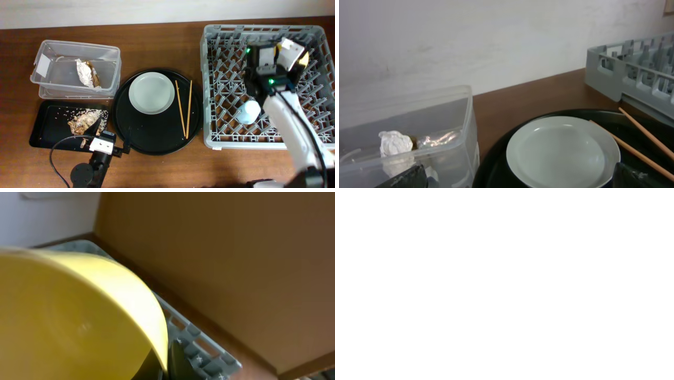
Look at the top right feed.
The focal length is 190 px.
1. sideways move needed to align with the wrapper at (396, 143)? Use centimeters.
Left: 23.5 cm.
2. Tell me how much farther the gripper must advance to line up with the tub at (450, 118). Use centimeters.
29.6 cm.
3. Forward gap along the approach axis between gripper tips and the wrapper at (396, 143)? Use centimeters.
21.8 cm.
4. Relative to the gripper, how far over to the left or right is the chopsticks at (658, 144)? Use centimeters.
Right: 22.7 cm.
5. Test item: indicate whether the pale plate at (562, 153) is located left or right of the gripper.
Right.
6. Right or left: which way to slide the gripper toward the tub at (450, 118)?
Left.
